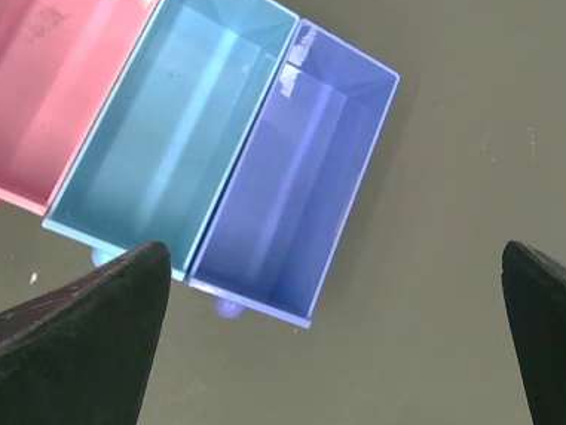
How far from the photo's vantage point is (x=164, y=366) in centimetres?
38.5

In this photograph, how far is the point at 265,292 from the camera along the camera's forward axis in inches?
15.80

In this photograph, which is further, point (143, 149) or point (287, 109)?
point (287, 109)

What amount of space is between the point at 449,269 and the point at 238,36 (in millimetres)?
237

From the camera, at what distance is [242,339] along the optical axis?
0.401 metres

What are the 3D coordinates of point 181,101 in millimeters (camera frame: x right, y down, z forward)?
(-66, -74, 391)

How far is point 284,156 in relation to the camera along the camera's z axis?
0.410 m

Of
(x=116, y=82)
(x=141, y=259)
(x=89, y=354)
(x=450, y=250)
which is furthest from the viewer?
(x=450, y=250)

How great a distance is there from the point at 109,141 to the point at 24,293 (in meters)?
0.102

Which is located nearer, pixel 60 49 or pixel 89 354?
pixel 89 354

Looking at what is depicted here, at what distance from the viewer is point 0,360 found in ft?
0.270

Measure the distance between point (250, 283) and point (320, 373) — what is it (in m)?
0.083

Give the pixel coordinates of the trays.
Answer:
(98,95)

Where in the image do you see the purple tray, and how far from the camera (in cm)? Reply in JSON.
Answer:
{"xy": [297, 190], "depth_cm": 41.3}

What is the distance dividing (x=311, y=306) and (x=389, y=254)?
4.68 inches

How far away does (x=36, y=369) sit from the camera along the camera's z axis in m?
0.091

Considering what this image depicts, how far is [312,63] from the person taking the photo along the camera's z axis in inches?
15.63

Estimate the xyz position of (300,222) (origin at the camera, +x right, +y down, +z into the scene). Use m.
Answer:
(0.013, 0.006, 0.407)

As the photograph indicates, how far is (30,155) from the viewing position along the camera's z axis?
1.194 ft
